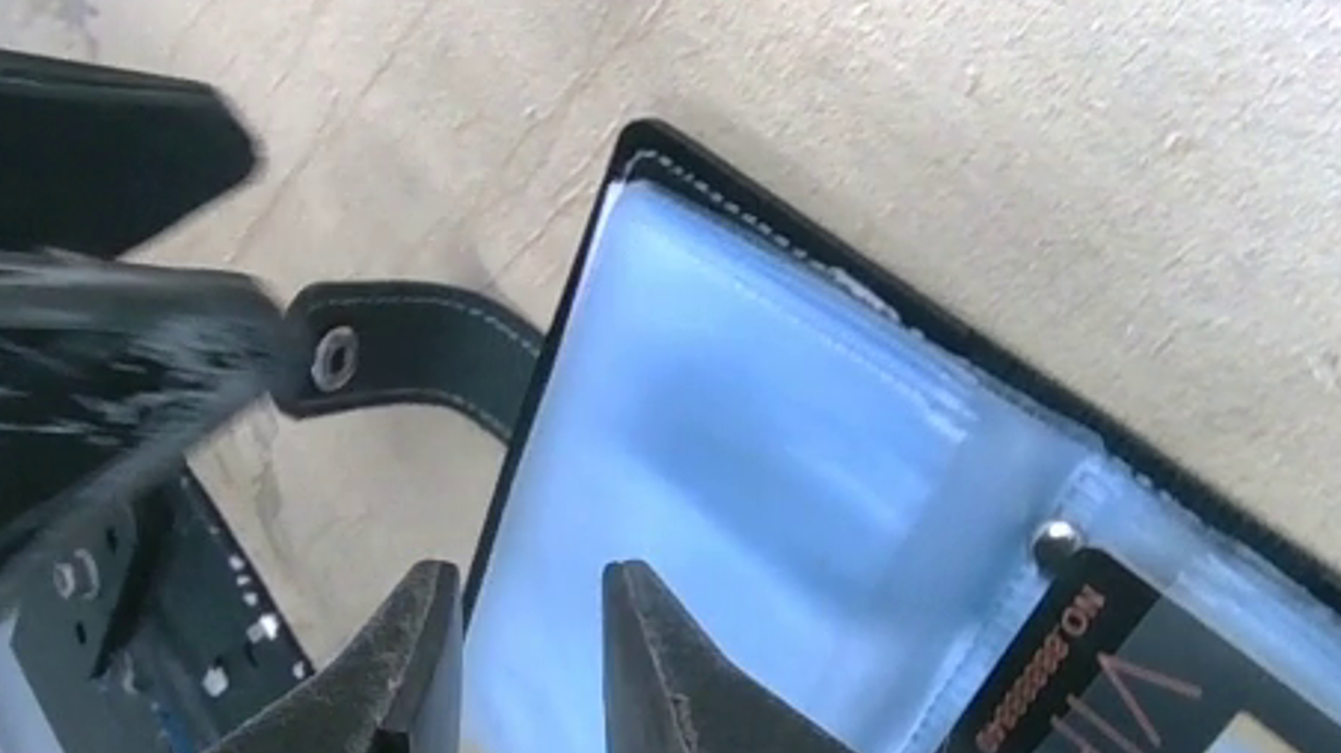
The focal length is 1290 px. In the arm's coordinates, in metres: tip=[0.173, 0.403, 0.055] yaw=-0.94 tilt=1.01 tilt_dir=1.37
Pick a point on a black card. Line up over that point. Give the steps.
Black card: pixel (1125, 710)
Where the gripper would land: (690, 536)
Gap right in the picture ≈ 0.056 m
Gap up in the picture ≈ -0.008 m
Picture right, in the arm's axes = (cos(yaw), sin(yaw)) = (cos(-0.94), sin(-0.94)) = (0.590, -0.808)
Picture up, in the arm's axes = (-sin(yaw), cos(yaw)) = (0.808, 0.590)
Move = gap right × picture right + gap up × picture up = 0.056 × (0.590, -0.808) + (-0.008) × (0.808, 0.590) = (0.027, -0.050) m
Goal = tip + move = (0.173, 0.403) + (0.027, -0.050) = (0.200, 0.353) m
Length of the move = √(0.027² + (-0.050)²) = 0.057 m
Lined up already (within 0.02 m)? 0.057 ≥ 0.02, so no
